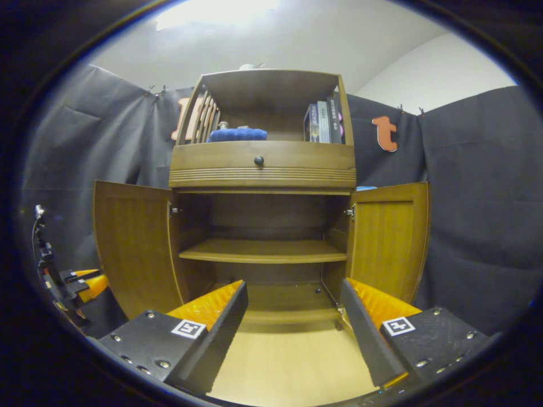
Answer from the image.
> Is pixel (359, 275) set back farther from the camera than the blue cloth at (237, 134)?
nope
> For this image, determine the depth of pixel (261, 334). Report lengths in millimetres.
502 millimetres
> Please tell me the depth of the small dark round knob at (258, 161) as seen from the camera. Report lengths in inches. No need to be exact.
18 inches
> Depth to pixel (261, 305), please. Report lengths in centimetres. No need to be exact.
67 centimetres
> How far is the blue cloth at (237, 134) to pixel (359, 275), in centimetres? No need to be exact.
57 centimetres
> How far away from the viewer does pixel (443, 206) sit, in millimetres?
698 millimetres
